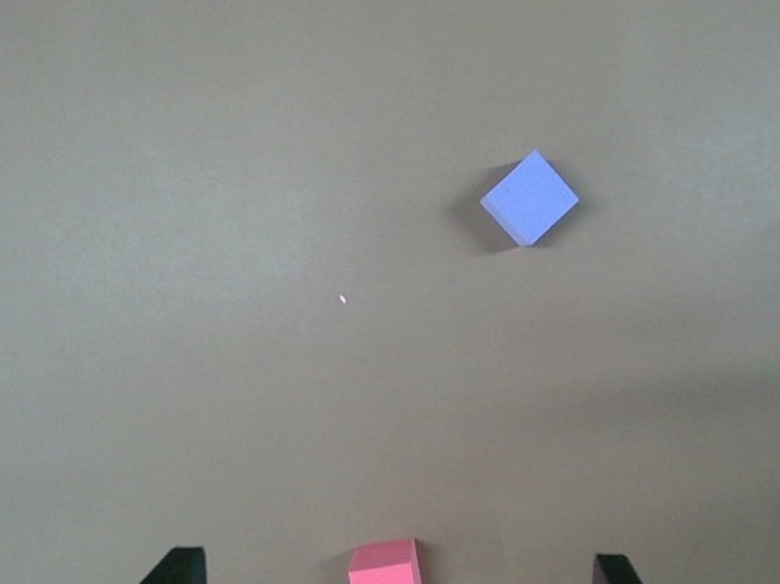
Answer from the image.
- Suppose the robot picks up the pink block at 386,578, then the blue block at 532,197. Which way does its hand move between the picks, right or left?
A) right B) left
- A) right
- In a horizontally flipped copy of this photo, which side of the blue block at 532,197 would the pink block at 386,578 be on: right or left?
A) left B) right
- B) right
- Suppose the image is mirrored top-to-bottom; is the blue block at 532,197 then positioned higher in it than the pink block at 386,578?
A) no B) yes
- A) no
